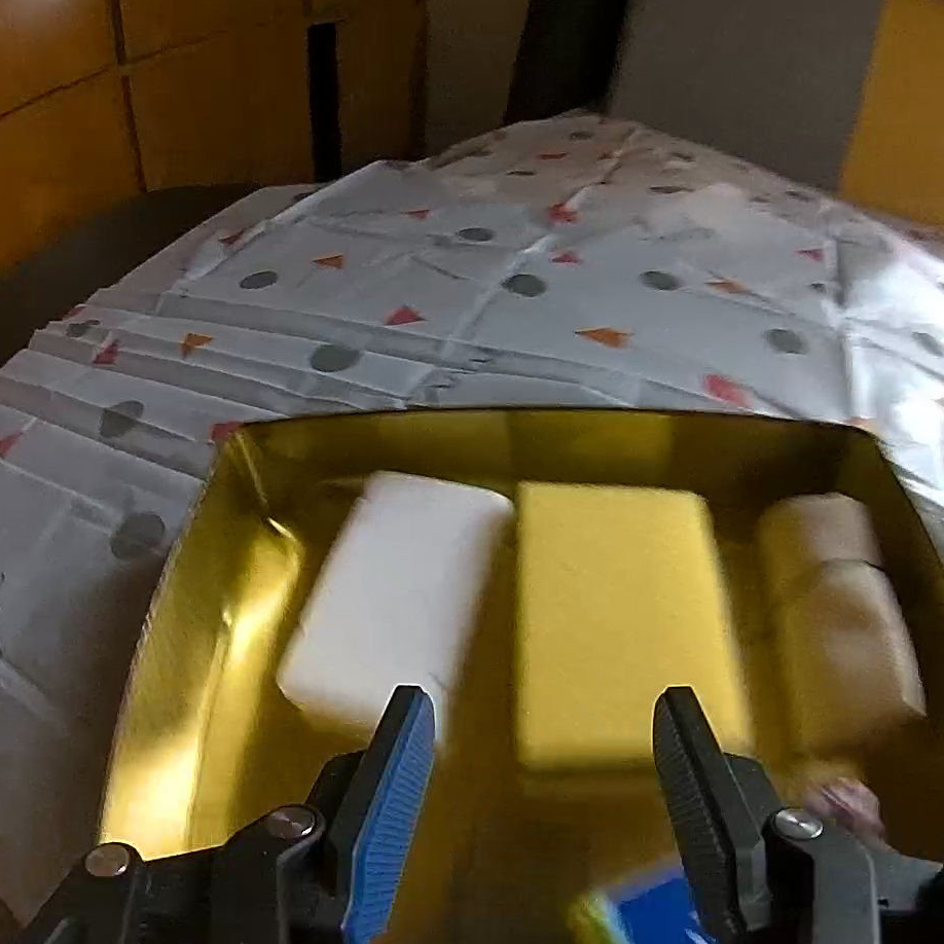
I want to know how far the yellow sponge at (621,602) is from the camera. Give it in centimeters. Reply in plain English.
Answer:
The range from the camera to the yellow sponge at (621,602) is 20.7 centimeters.
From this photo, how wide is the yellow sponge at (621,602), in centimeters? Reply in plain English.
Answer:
The width of the yellow sponge at (621,602) is 7.1 centimeters.
